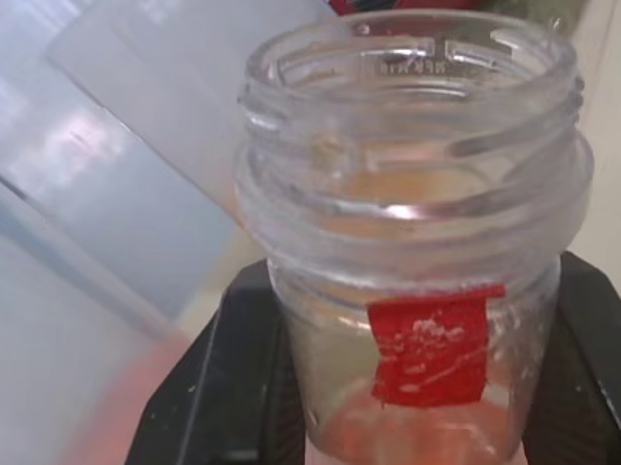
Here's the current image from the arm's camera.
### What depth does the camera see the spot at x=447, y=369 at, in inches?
approximately 2.5 in

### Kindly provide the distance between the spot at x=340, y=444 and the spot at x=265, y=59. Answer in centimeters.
approximately 4.7 cm

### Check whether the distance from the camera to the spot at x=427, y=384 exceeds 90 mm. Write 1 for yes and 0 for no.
0

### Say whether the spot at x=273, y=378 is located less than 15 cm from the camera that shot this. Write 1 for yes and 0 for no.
1

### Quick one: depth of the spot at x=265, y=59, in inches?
approximately 2.9 in

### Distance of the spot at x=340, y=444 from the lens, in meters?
approximately 0.074 m

